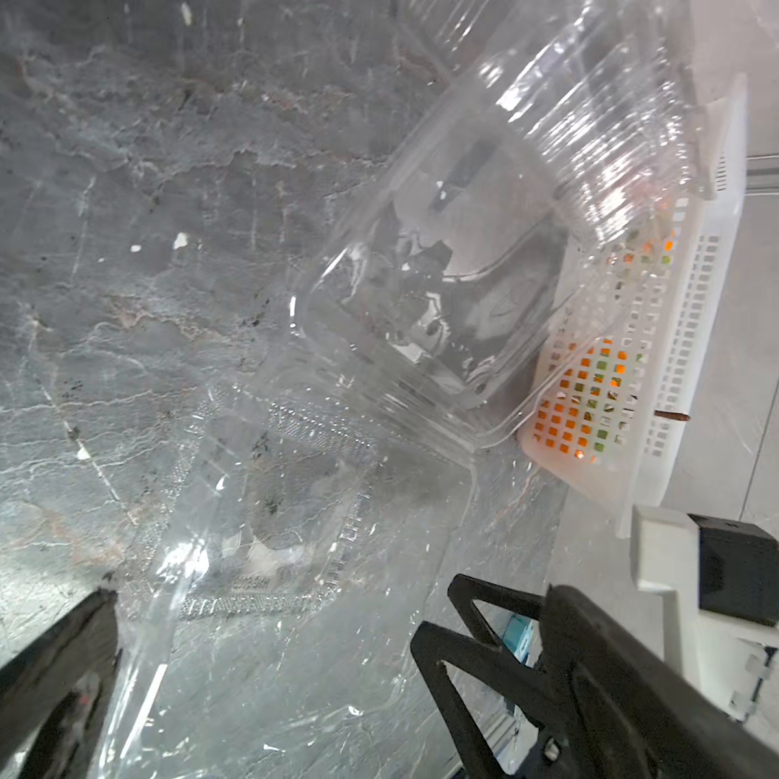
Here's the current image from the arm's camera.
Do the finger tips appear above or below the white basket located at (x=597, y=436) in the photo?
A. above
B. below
B
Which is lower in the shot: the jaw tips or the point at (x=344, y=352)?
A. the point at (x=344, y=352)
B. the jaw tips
B
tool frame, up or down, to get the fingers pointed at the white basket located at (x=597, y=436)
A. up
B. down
B
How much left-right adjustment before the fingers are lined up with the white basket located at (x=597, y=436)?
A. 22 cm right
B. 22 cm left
A
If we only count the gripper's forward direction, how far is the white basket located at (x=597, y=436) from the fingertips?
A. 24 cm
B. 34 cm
A
